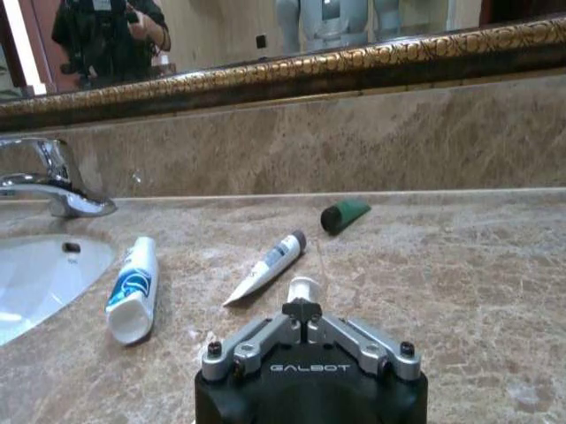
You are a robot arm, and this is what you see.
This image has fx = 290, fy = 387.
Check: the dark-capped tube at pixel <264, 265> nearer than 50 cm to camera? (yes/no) yes
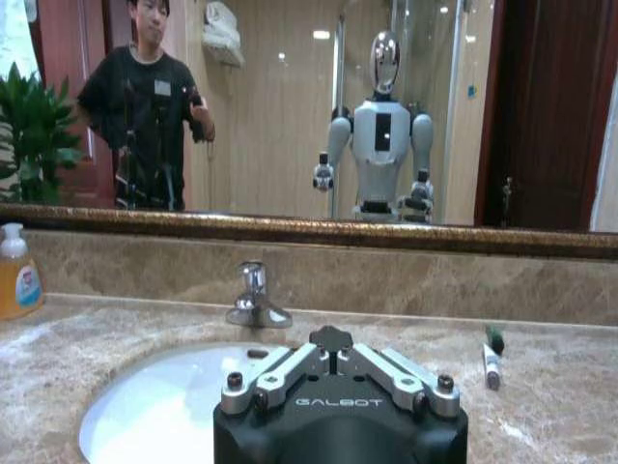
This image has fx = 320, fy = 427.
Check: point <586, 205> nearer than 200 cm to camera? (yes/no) yes
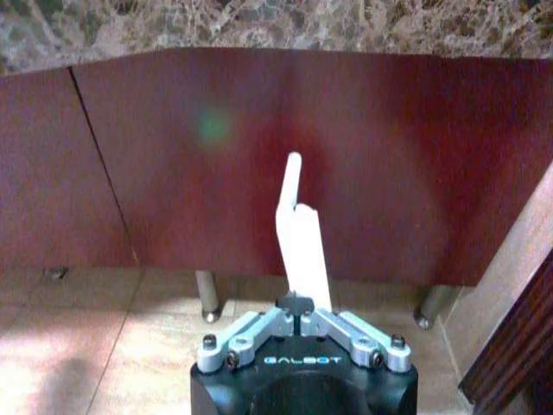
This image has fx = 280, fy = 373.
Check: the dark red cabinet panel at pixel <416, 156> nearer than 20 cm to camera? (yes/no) no
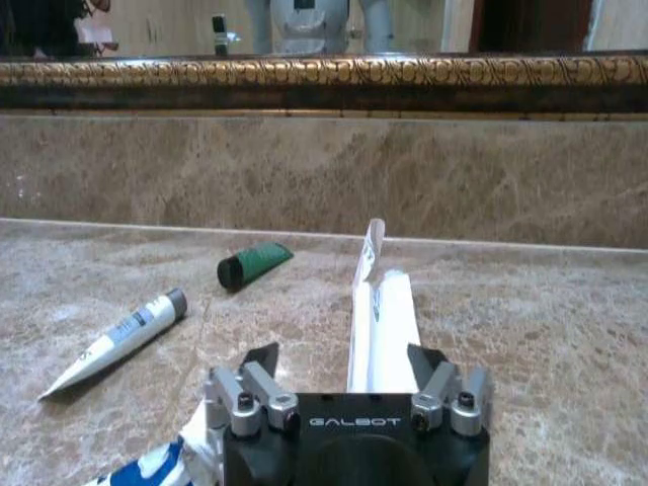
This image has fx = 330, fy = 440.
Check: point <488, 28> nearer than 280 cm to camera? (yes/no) yes
